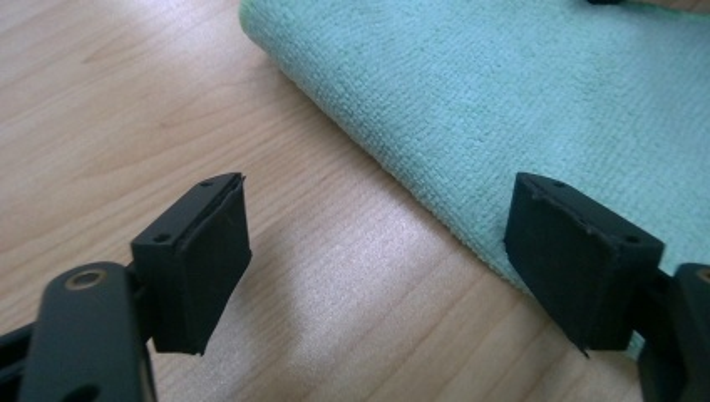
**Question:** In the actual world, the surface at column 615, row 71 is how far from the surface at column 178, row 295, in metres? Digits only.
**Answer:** 0.142

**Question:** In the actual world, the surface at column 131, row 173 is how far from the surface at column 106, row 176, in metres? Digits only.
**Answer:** 0.009

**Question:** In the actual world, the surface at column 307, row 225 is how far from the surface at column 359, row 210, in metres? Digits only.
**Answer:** 0.017

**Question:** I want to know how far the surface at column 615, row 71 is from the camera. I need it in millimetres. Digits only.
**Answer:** 118

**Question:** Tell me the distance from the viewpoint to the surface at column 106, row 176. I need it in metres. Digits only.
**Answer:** 0.126

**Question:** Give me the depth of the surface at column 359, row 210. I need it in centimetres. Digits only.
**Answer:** 11.4

